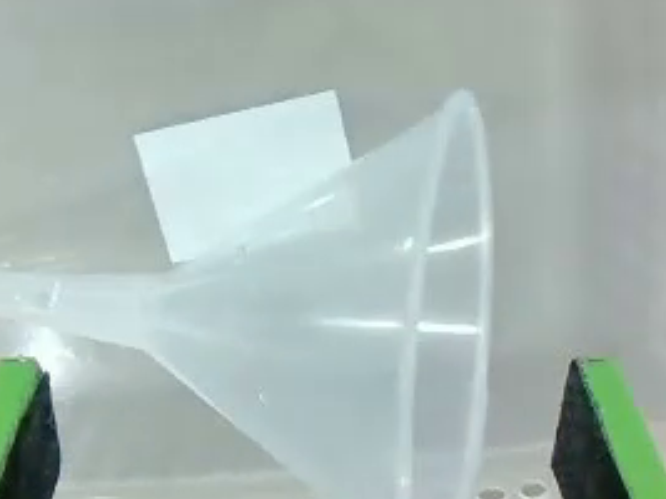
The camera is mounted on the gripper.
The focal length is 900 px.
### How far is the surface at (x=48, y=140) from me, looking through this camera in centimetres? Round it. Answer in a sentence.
In this image, the depth of the surface at (x=48, y=140) is roughly 22 cm.

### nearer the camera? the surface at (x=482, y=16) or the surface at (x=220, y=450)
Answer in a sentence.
Depth-wise, of the surface at (x=482, y=16) and the surface at (x=220, y=450), the nearer is the surface at (x=482, y=16).

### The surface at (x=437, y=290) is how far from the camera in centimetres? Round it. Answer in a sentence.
The depth of the surface at (x=437, y=290) is 24 cm.

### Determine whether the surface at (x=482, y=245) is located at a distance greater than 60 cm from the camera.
No.

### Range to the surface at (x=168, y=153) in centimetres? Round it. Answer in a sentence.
In camera coordinates, the surface at (x=168, y=153) has a depth of 22 cm.

